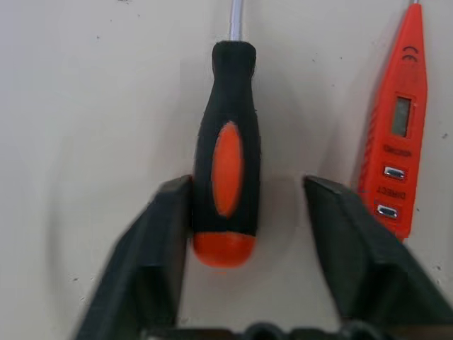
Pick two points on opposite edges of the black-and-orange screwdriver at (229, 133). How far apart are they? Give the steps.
True span ~ 2.1 cm
Edges: (198, 132), (258, 134)
Span in the image = sqrt((258 - 198)**2 + (134 - 132)**2) = 60 px
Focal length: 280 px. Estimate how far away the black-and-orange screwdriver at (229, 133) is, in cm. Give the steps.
Depth = focal length * true span / span in the image = 280 * 2.1 / 60 = 9.8 cm
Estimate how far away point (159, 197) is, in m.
0.079
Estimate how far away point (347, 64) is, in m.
0.113
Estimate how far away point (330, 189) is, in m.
0.087
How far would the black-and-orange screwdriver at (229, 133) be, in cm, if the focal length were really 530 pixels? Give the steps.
Depth = focal length * true span / span in the image = 530 * 2.1 / 60 = 18.6 cm
